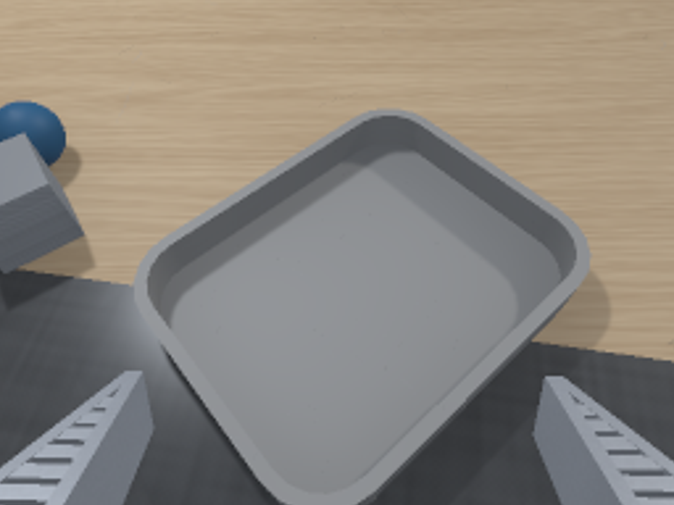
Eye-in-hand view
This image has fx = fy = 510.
Q1. Should you shift left or right to be lined up with the cube near 9,203?
A1. left

Q2. From the fingertips, how far forward (along the gripper axis) is the tray near 356,303? Measure in centimetres.
A2. 5 cm

Q3. Is the cube near 9,203 beyond where the jaws end up after a 10 cm advance along their pointing direction? Answer yes or no.
A3. no

